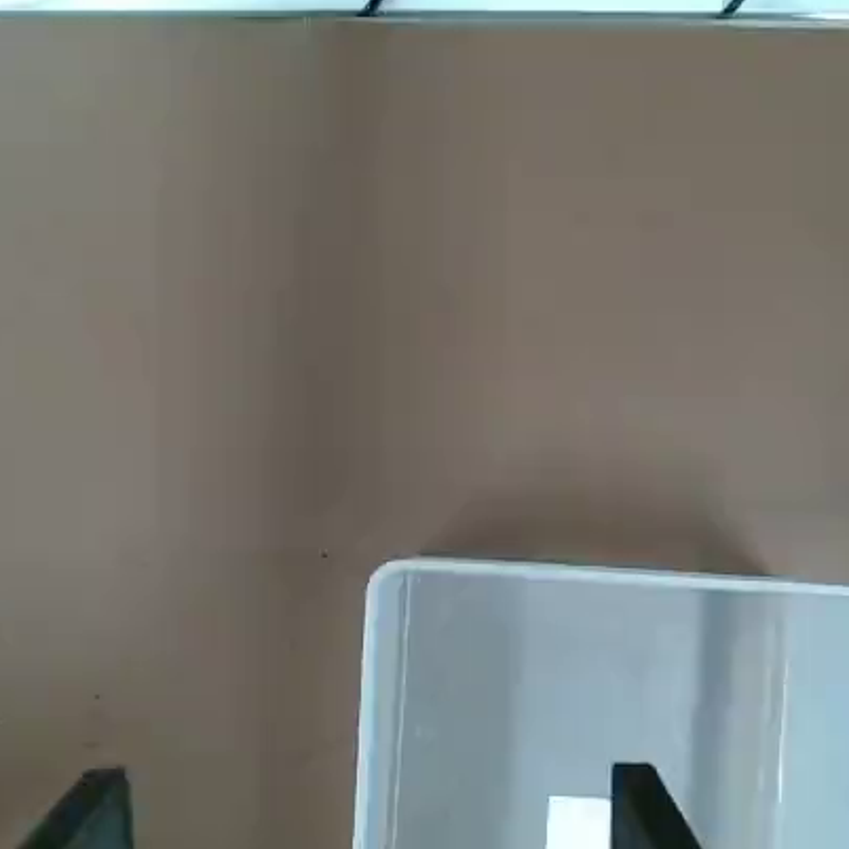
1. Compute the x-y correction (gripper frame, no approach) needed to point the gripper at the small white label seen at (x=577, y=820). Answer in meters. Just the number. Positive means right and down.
0.095, 0.170
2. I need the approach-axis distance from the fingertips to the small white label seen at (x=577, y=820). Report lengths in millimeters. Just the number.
288
